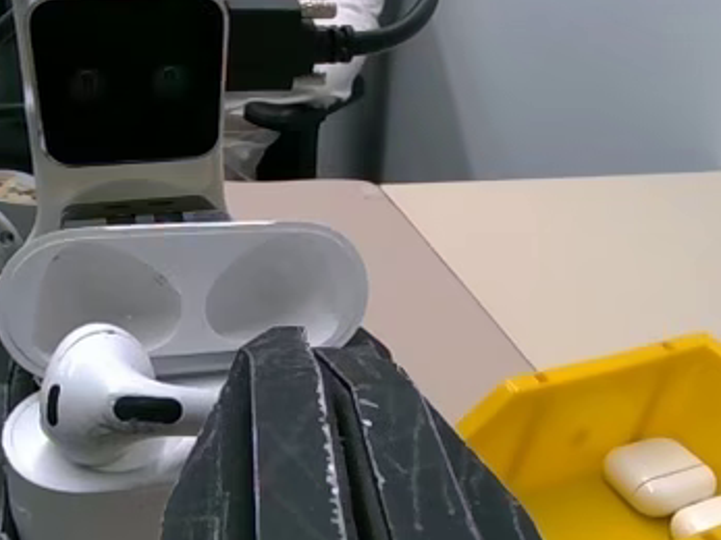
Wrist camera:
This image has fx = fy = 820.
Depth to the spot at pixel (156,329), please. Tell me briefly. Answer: Looks like 12.6 cm.
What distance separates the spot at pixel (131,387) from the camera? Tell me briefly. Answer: It's 10.7 cm away.
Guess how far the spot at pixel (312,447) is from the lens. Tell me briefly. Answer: Its depth is about 6.7 cm.
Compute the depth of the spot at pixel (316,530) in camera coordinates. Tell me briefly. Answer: Depth: 6.0 cm.
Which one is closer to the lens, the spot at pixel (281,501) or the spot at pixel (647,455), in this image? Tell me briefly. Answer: The spot at pixel (281,501) is in front.
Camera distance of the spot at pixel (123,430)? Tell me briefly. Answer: That's 10.7 cm.
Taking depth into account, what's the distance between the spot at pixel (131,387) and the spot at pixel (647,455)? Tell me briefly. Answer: They're about 37.3 cm apart.
